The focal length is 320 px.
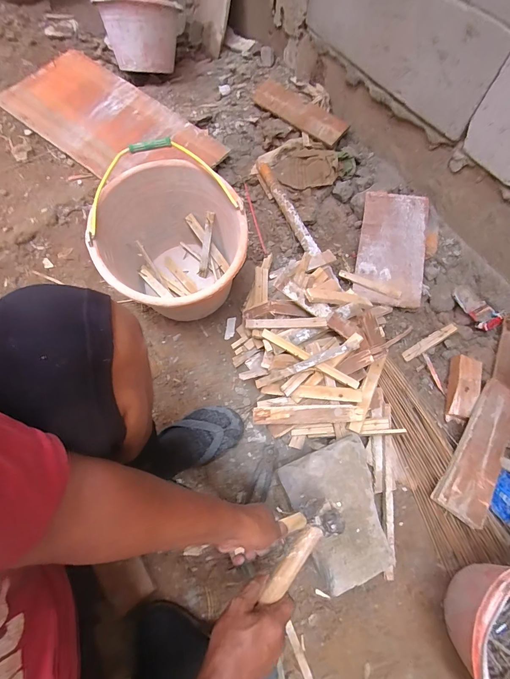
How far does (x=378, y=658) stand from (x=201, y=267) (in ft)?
2.783

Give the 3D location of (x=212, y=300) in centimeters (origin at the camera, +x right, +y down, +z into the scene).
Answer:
(-10.3, -9.6, 79.1)

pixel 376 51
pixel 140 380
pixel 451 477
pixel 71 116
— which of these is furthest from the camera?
pixel 71 116

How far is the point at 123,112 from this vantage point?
3.275 ft

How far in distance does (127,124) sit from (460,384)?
1177 mm

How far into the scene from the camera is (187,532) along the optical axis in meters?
0.368

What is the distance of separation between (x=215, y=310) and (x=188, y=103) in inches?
30.48

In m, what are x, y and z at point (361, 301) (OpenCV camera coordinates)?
(0.244, -0.088, 0.746)

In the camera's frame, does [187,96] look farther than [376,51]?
Yes

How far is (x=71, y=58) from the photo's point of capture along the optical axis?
1.098 m

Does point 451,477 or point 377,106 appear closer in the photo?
point 451,477

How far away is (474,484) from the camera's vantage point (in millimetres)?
614

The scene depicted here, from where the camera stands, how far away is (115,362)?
0.292m

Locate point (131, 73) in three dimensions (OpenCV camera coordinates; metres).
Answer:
(-0.413, -0.890, 1.083)

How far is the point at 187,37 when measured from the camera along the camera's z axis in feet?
3.853

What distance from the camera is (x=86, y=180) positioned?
3.019 feet

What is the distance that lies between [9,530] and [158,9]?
4.207ft

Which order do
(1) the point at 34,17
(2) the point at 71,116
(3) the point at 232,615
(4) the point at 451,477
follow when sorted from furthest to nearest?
(1) the point at 34,17
(2) the point at 71,116
(4) the point at 451,477
(3) the point at 232,615

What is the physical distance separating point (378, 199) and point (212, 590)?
0.984 metres

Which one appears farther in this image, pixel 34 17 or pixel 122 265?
pixel 34 17

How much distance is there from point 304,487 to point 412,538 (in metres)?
0.264

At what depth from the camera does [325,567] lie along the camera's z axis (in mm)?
527

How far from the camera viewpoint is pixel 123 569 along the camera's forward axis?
2.014 ft
